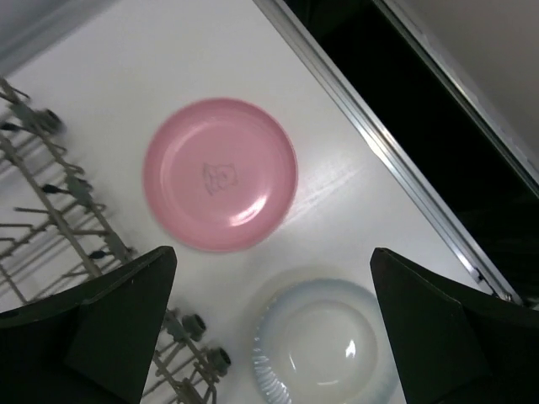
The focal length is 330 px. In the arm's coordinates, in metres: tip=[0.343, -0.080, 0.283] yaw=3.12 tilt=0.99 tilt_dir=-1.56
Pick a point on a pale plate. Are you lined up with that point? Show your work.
Pale plate: at (318, 341)
Where the gripper would land if it went straight down: (281, 252)
Offset right in the picture ~ 0.048 m
Offset up in the picture ~ -0.115 m
Picture right, in the arm's axes = (cos(yaw), sin(yaw)) = (cos(3.12), sin(3.12)) = (-1.000, 0.022)
Picture up, in the arm's axes = (-sin(yaw), cos(yaw)) = (-0.022, -1.000)
Move = offset right * picture right + offset up * picture up = 0.048 * (-1.000, 0.022) + (-0.115) * (-0.022, -1.000) = (-0.045, 0.116) m
Target = tip + move = (0.343, -0.080) + (-0.045, 0.116) = (0.298, 0.036) m
Distance to move = sqrt((-0.045)**2 + 0.116**2) = 0.124 m
Lined up (within 0.02 m)? 0.124 >= 0.02, so no
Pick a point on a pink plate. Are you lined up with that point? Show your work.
Pink plate: at (221, 172)
Where the gripper would land if it went straight down: (281, 252)
Offset right in the picture ~ -0.080 m
Offset up in the picture ~ 0.105 m
Picture right, in the arm's axes = (cos(yaw), sin(yaw)) = (cos(3.12), sin(3.12)) = (-1.000, 0.022)
Picture up, in the arm's axes = (-sin(yaw), cos(yaw)) = (-0.022, -1.000)
Move = offset right * picture right + offset up * picture up = -0.080 * (-1.000, 0.022) + 0.105 * (-0.022, -1.000) = (0.078, -0.107) m
Target = tip + move = (0.343, -0.080) + (0.078, -0.107) = (0.421, -0.187) m
Distance to move = sqrt(0.078**2 + (-0.107)**2) = 0.132 m
Lined up (within 0.02 m)? 0.132 >= 0.02, so no
